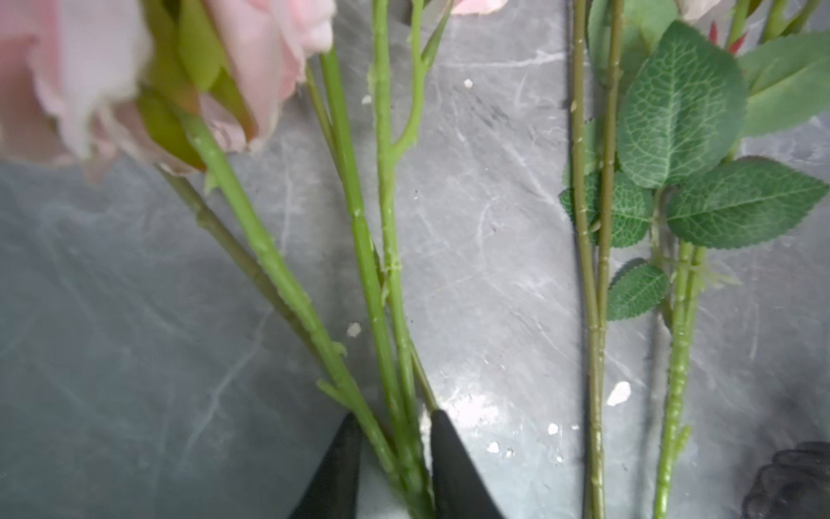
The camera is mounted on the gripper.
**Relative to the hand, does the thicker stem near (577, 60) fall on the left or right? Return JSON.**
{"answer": "right"}

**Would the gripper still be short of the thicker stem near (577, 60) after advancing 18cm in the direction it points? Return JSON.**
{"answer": false}

